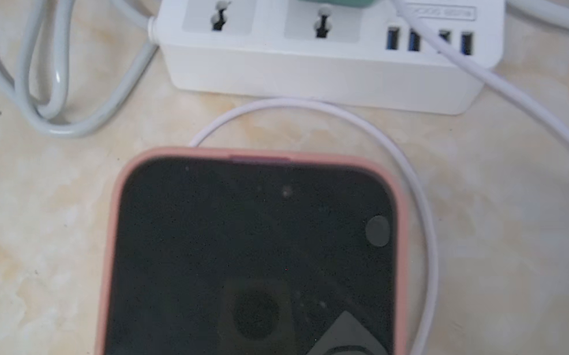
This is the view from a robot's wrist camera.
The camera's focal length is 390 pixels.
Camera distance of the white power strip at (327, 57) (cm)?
The white power strip at (327, 57) is at a depth of 19.4 cm.

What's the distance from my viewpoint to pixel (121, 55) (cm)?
Seen from the camera, pixel (121, 55) lies at a depth of 23.2 cm.

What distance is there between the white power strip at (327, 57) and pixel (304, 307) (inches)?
Measured in 3D, the distance from the white power strip at (327, 57) to pixel (304, 307) is 5.3 in.

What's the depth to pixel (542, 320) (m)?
In this image, the depth of pixel (542, 320) is roughly 0.174 m.

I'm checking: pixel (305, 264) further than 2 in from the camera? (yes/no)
Yes

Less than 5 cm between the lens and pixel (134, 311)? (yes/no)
No

